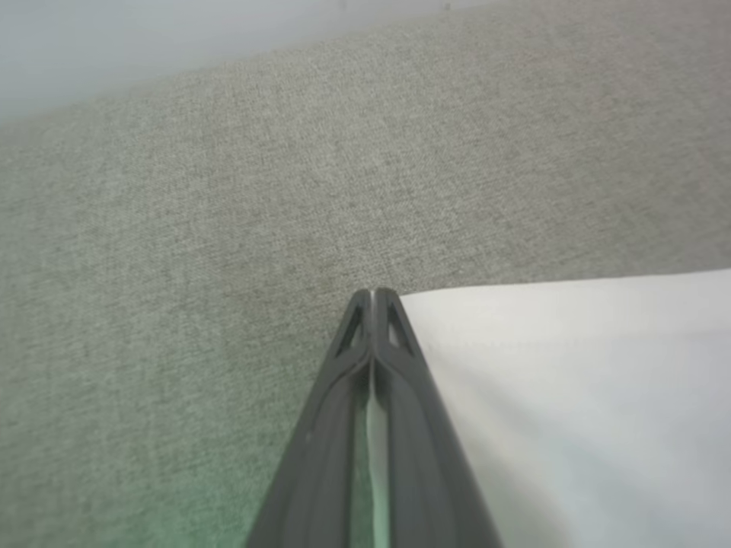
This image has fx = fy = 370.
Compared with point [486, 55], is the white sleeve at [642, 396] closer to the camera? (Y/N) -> Y.
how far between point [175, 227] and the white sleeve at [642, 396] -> Around 135 mm.
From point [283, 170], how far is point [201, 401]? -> Around 71 mm.
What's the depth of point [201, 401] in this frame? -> Around 88 mm.
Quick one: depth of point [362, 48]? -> Around 146 mm.
